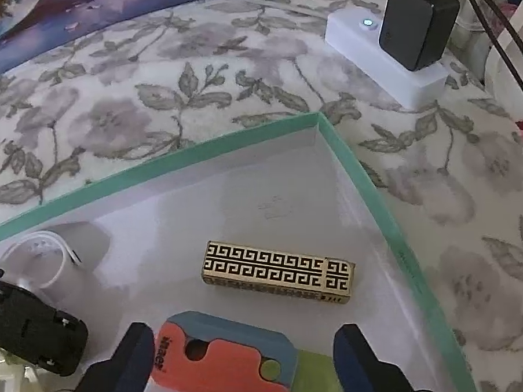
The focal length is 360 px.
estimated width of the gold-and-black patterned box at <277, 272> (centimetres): 2.2
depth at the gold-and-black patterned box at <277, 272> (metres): 0.184
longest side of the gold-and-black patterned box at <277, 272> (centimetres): 8.0
